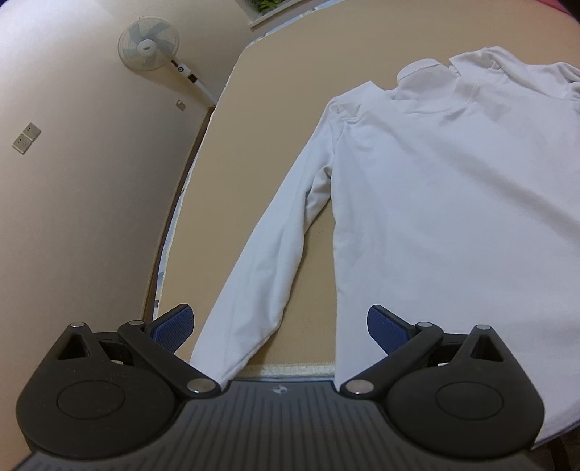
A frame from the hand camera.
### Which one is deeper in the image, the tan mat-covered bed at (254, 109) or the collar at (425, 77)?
the tan mat-covered bed

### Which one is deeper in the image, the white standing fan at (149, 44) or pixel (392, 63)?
the white standing fan at (149, 44)

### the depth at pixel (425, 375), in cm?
6.0 cm

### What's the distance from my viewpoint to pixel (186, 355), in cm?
34.6 cm

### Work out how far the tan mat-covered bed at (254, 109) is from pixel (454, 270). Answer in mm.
577 mm

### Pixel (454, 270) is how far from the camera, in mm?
199 mm

